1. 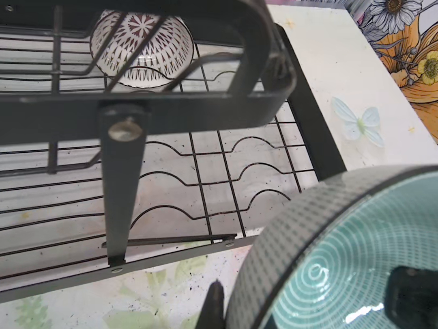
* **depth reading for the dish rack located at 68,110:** 6.7cm.
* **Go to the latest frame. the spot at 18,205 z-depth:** 27.7cm.
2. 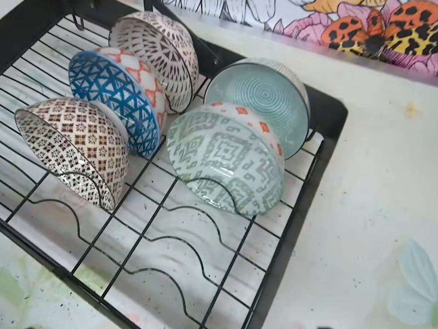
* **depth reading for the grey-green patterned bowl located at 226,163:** 31.3cm.
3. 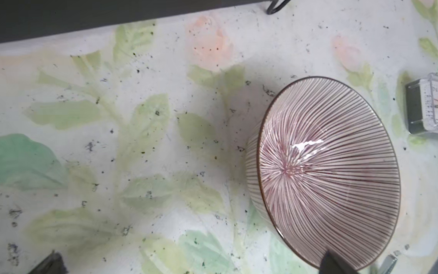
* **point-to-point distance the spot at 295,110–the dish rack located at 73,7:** 15.4cm.
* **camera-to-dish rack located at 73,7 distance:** 13.2cm.
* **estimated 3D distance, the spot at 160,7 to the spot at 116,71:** 5.5cm.
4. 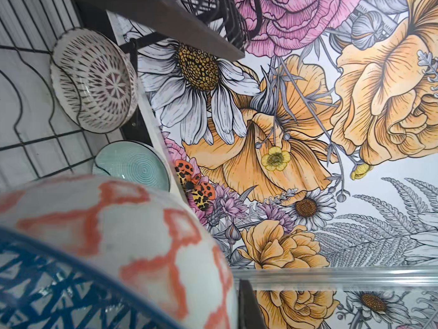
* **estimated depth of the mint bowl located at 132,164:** 32.5cm.
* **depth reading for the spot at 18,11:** 26.1cm.
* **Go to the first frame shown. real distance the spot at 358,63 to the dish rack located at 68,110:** 60.5cm.
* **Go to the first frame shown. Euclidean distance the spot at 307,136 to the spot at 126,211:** 30.2cm.
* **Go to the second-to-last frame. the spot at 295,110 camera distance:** 19.1cm.
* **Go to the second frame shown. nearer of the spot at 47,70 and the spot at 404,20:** The spot at 47,70.
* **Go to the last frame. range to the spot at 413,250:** 48.2cm.
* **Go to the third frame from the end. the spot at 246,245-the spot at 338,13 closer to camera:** The spot at 246,245.
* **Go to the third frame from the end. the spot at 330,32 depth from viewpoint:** 47.1cm.
